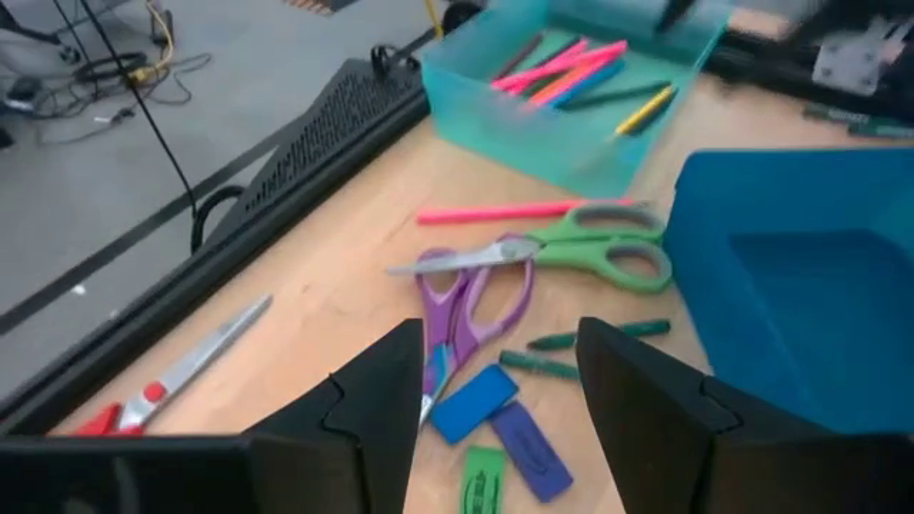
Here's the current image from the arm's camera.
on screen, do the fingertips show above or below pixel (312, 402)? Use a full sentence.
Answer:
The fingertips appear above pixel (312, 402) in the picture.
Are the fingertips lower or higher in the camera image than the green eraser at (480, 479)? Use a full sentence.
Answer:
The fingertips are higher in the camera image.
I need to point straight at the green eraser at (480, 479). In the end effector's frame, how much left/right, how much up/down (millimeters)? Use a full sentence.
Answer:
To line the gripper up with the green eraser at (480, 479) in its own frame, it should move 1 mm to the left and 119 mm down.
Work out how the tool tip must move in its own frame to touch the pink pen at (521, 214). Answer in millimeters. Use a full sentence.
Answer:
The fingertips will meet the pink pen at (521, 214) after a gripper-frame move of 33 mm to the right, 28 mm down and 232 mm forward.
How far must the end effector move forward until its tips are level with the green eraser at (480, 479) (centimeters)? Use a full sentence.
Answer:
Counting only the direction the gripper points, the green eraser at (480, 479) is ahead of the jaw tips by 7.6 cm.
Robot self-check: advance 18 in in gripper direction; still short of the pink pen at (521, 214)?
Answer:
nope
